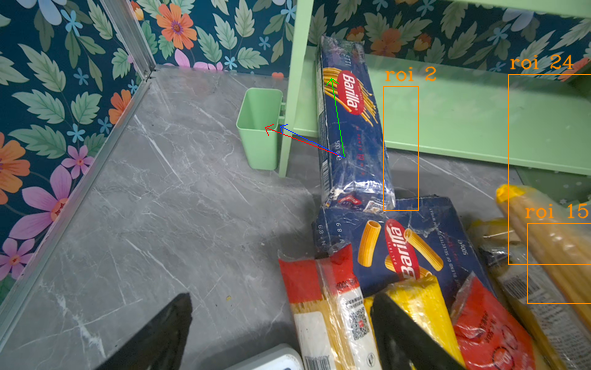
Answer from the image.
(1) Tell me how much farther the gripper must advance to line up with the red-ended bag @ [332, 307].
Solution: ~74 mm
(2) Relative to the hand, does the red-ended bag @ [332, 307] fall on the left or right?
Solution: Right
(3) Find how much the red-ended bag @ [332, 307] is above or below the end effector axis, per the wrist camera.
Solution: 108 mm down
